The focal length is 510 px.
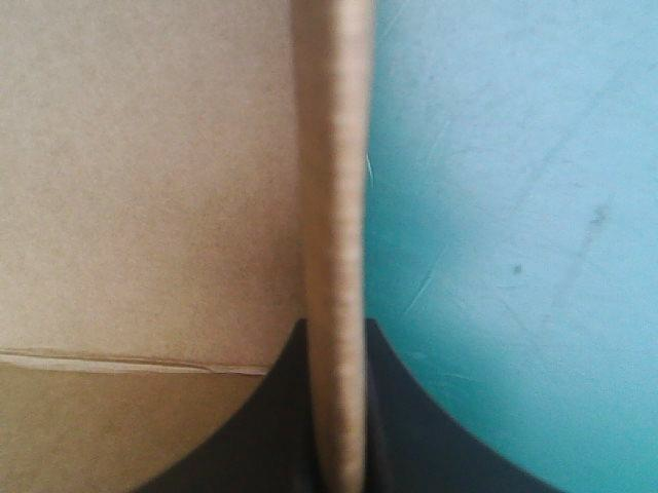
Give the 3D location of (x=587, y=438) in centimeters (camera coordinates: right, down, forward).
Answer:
(11.4, 9.5, 22.6)

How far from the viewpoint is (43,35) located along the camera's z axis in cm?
17.4

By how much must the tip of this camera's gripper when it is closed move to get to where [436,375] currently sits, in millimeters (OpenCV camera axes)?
(47, 36, 106)

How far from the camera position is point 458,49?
204 millimetres

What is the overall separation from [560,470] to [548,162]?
0.453 feet

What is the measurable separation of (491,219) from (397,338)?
67 millimetres

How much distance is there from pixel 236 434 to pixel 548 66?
18.6 cm

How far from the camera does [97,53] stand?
0.579 ft

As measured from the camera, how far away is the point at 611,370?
0.725 feet

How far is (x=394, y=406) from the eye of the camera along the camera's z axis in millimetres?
81

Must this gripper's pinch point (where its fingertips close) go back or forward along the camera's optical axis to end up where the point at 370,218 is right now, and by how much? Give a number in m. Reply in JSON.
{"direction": "forward", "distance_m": 0.099}

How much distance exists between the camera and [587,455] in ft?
0.74

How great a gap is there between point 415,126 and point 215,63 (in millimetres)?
85

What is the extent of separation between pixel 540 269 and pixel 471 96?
0.08 metres

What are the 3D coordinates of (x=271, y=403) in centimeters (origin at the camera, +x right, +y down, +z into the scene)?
(-0.9, 2.9, 8.3)

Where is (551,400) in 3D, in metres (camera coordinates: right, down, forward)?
(0.098, 0.078, 0.226)

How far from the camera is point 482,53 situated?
20.3 cm

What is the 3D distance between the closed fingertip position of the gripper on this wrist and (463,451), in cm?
5.6

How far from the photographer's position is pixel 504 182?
0.696 feet

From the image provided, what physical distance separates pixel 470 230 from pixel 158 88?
13.6 cm

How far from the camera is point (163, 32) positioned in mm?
175

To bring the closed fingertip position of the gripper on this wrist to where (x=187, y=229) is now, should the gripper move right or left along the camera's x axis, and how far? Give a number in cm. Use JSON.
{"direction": "left", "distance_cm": 5.4}
